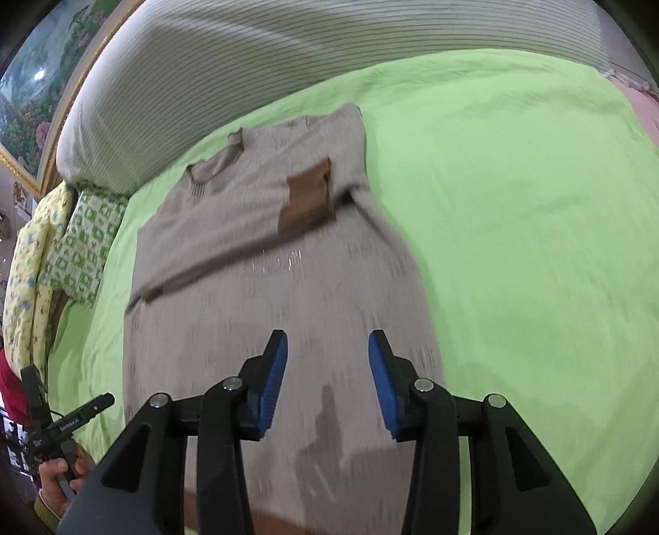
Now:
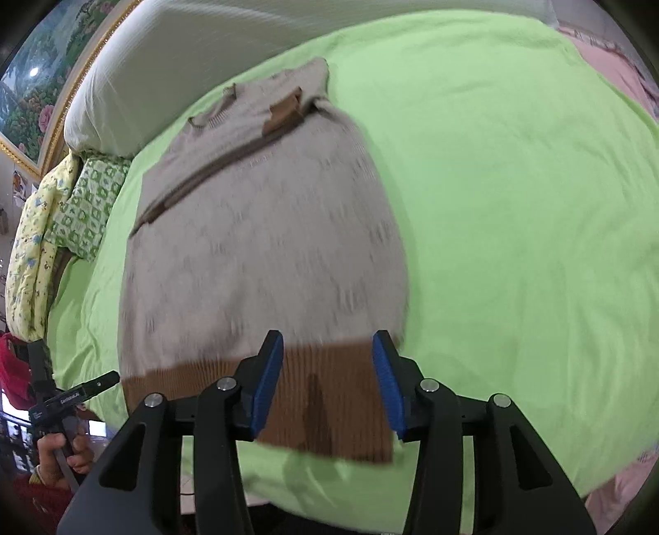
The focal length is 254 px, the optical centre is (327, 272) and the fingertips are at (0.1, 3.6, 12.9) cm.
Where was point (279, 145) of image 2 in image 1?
[301, 247]
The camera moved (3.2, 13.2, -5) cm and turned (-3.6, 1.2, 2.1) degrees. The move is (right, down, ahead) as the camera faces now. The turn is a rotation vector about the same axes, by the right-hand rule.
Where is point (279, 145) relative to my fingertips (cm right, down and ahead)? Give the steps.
Match in image 1: (301, 247)
Lens distortion: too large to triangulate
Depth by eye: about 29.2 cm
Right of the camera: about -6.2 cm
Down from the camera: about -16.3 cm
From the fingertips = (right, down, depth) - fingertips = (-6.2, -16.3, 29.2) - (0.1, 3.6, 12.9) = (-6.3, -19.9, 16.3) cm
Would the fingertips close on that exact spot? no
